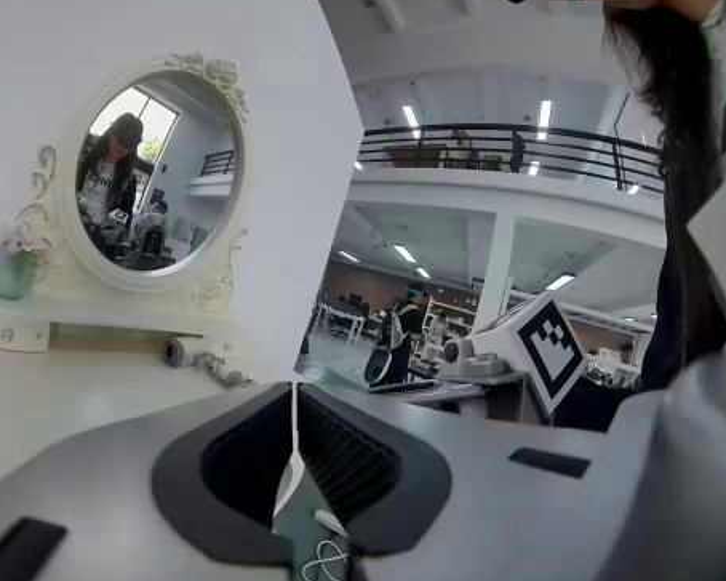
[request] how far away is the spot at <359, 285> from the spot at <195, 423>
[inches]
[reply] approximately 229.4 inches
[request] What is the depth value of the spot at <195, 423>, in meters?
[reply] approximately 0.062 meters
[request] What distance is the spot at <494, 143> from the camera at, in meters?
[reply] approximately 3.009 meters
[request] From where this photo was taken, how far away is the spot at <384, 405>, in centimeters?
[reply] approximately 9.2 centimeters
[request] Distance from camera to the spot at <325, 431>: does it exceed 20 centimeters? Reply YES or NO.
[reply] NO
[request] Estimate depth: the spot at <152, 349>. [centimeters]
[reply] approximately 46.9 centimeters
